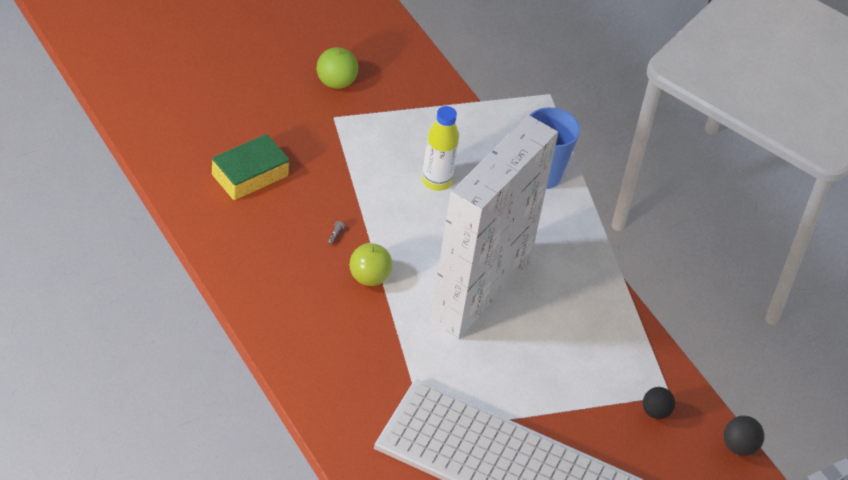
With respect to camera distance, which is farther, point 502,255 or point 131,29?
point 131,29

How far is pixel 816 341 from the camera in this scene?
3.905m

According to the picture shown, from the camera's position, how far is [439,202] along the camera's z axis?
2.958 metres

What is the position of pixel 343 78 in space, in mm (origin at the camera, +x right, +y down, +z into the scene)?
(-128, -257, 3062)

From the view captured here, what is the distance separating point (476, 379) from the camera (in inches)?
107.93

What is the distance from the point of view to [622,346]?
110.51 inches

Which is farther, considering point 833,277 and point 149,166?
point 833,277

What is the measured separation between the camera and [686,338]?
3877mm

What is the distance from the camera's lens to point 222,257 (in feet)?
9.336

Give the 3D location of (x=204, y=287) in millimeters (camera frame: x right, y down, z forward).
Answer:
(-320, 69, 2806)

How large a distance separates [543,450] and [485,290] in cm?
26.0

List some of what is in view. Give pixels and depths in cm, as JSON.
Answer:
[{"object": "ball", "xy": [744, 435], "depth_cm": 266.1}, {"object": "box", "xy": [492, 225], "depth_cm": 264.7}]

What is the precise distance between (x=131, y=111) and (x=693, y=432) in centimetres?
101.1

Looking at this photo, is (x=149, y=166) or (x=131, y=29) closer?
(x=149, y=166)

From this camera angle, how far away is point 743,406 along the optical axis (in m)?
3.778

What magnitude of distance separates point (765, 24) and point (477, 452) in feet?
4.980

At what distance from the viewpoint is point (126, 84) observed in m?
3.060

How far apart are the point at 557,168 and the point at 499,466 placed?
21.39 inches
